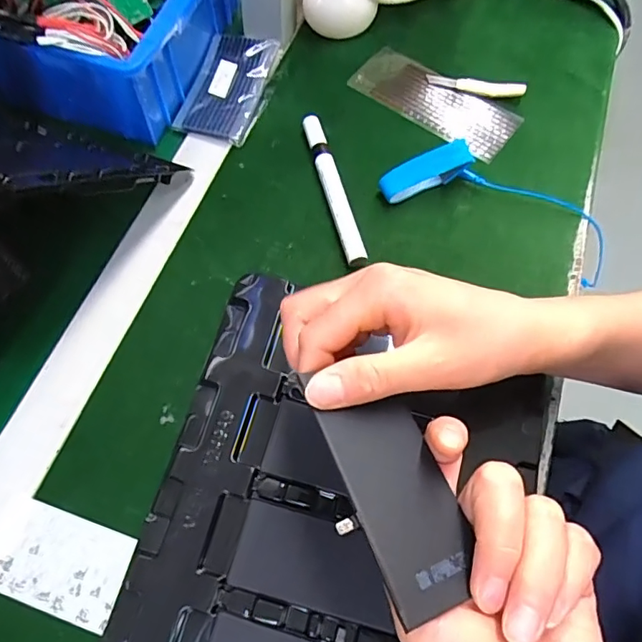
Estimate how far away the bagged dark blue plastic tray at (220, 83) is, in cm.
44.3
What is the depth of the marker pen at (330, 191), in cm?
40.1
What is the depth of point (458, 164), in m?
0.383
